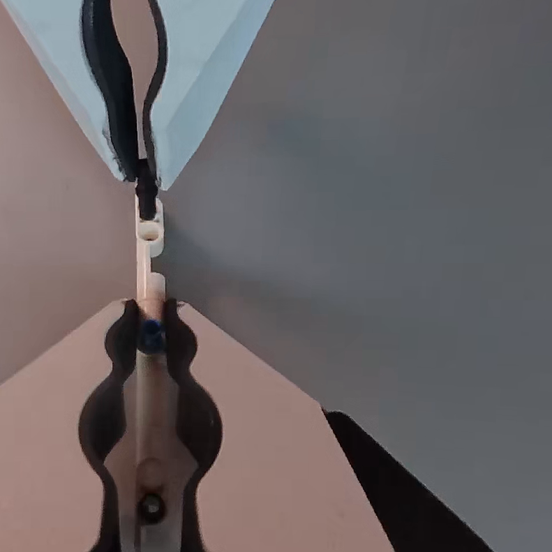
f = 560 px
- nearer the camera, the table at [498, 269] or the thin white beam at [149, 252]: the thin white beam
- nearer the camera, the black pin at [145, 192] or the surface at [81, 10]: the surface at [81, 10]
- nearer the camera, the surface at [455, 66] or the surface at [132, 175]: the surface at [132, 175]
